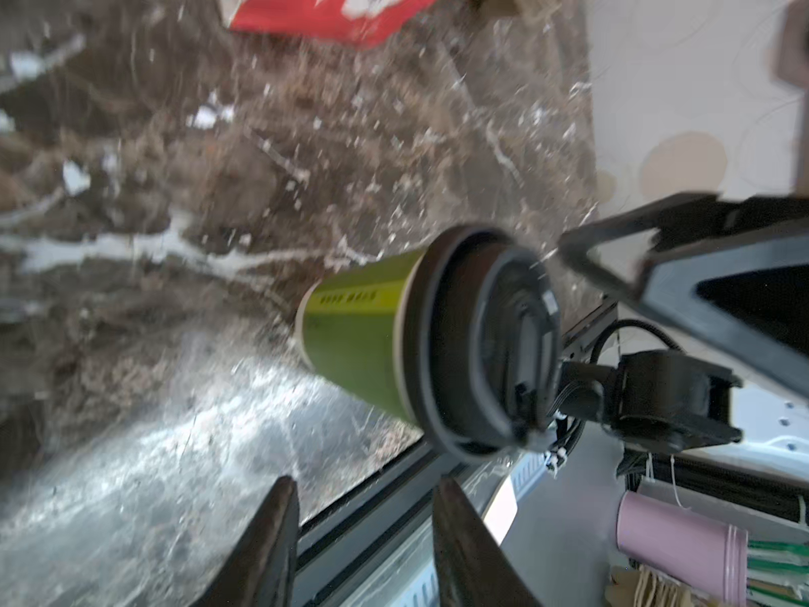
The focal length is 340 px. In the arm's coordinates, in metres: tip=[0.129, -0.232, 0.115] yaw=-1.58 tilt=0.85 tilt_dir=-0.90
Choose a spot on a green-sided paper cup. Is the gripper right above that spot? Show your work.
Green-sided paper cup: pixel (430, 330)
Spot straight below the gripper: (226, 411)
Gap right in the picture ≈ 0.028 m
Gap up in the picture ≈ 0.042 m
Picture right, in the arm's axes = (cos(yaw), sin(yaw)) = (cos(-1.58), sin(-1.58)) = (-0.009, -1.000)
Picture up, in the arm's axes = (-sin(yaw), cos(yaw)) = (1.000, -0.009)
Move = gap right × picture right + gap up × picture up = 0.028 × (-0.009, -1.000) + 0.042 × (1.000, -0.009) = (0.042, -0.028) m
Target = tip + move = (0.129, -0.232) + (0.042, -0.028) = (0.171, -0.260) m
Distance to move = √(0.042² + (-0.028)²) = 0.050 m
Lined up (within 0.02 m)? 0.050 ≥ 0.02, so no
